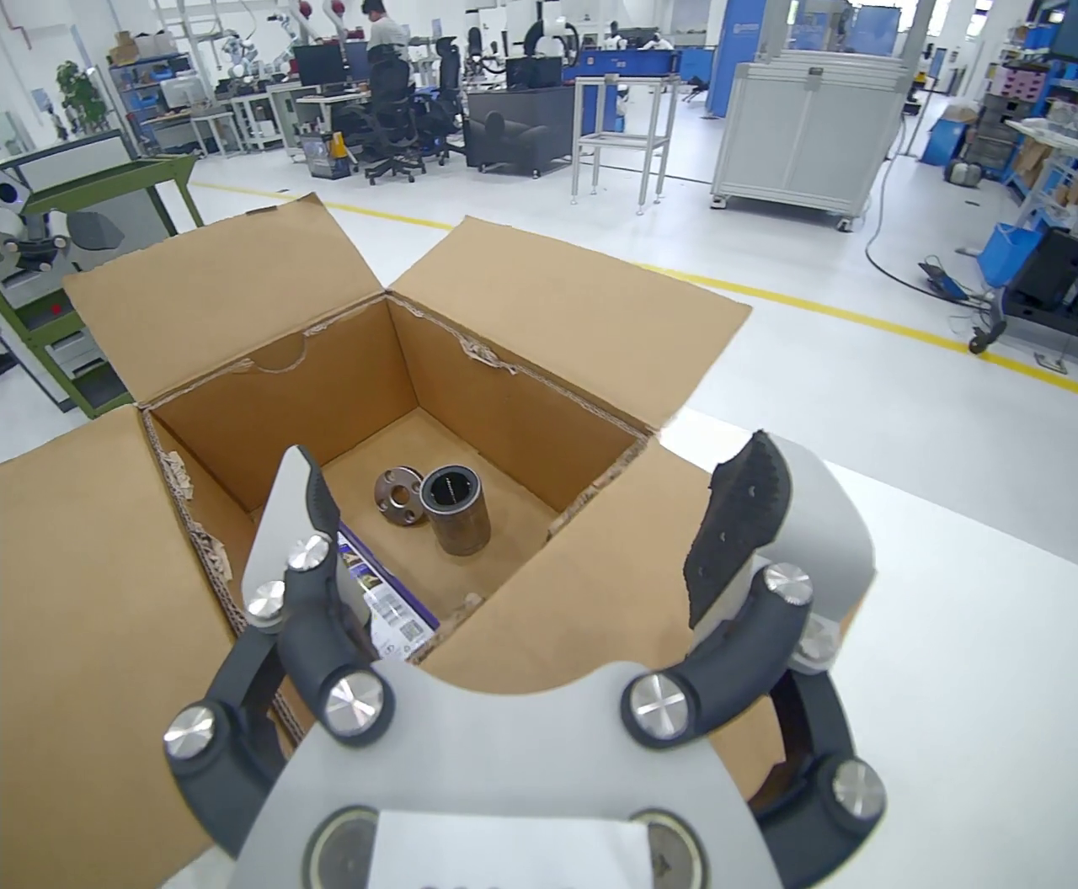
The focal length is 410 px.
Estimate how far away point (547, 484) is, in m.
0.38
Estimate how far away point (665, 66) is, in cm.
228.0
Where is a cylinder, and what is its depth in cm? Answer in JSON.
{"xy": [456, 511], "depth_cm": 32.4}
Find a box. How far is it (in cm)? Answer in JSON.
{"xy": [523, 328], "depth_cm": 31.8}
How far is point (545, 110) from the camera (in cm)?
356.8
